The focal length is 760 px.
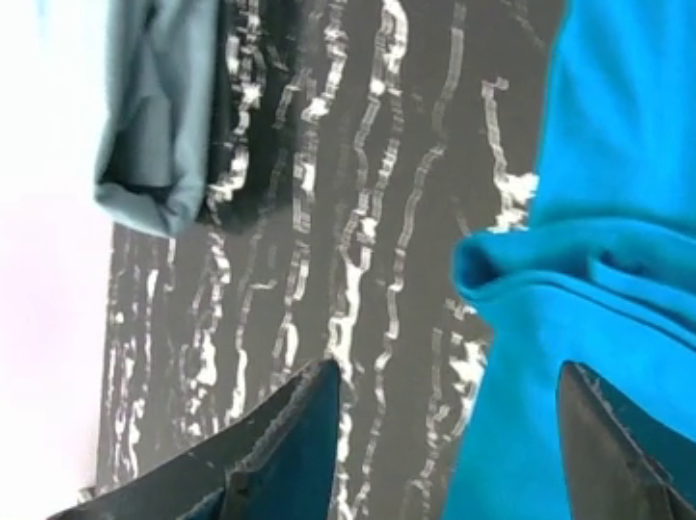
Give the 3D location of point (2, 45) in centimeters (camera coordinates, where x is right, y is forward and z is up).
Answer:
(-29.0, 68.9, 18.2)

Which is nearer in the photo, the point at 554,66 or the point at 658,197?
the point at 658,197

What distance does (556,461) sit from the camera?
266 millimetres

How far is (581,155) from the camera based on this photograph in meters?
0.260

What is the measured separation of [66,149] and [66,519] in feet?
1.720

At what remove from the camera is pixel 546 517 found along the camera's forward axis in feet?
0.877

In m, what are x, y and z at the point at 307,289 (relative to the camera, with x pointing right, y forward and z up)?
(-0.022, 0.442, -0.017)

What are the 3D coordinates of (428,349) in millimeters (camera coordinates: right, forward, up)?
(38, 348, -42)

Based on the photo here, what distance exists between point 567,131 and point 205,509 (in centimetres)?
22.1

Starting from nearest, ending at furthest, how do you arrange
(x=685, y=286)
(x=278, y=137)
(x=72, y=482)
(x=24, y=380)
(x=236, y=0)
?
(x=685, y=286) < (x=278, y=137) < (x=236, y=0) < (x=24, y=380) < (x=72, y=482)

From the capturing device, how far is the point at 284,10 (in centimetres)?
45.0

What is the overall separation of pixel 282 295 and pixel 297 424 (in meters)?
0.357

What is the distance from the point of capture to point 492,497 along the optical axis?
290mm

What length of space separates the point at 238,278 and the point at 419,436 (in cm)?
20.8

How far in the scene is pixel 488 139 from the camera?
30.9 cm

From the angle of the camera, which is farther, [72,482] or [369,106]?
[72,482]

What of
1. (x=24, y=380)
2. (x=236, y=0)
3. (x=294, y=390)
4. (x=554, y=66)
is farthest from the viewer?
(x=24, y=380)

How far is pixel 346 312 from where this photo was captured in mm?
408

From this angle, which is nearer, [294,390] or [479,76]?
[294,390]

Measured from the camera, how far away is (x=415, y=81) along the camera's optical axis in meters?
0.349

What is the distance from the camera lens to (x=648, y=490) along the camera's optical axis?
0.080 meters

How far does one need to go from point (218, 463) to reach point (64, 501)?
2.918 feet

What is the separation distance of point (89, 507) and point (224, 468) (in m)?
0.015
